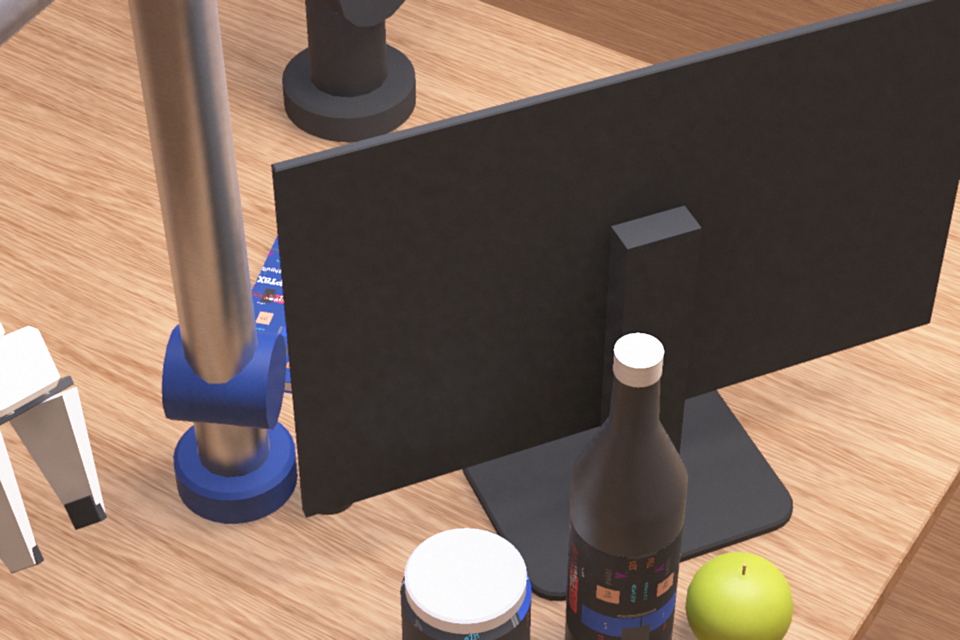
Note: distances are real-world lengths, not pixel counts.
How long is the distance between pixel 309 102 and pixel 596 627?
0.67 meters

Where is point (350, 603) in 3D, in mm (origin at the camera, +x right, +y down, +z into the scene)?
(-95, 207, 1515)

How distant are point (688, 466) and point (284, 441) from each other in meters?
0.31

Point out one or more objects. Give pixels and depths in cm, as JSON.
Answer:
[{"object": "jar", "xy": [465, 589], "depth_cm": 138.2}]

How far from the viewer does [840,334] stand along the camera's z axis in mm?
1573

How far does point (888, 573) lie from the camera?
5.038ft

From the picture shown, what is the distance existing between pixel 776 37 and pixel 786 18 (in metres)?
2.04

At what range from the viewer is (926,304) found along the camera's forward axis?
62.66 inches

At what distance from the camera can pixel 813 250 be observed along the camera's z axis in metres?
1.50

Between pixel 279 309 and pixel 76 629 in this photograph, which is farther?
pixel 279 309

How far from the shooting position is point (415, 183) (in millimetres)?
1299

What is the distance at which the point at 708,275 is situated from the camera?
146.8cm

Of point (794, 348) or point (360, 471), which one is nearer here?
point (360, 471)

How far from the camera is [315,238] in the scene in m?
1.30

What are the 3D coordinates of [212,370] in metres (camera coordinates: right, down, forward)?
(-0.191, 0.036, 1.479)

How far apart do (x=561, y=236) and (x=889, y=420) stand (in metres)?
0.40

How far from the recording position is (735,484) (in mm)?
1586

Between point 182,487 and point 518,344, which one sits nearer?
point 518,344
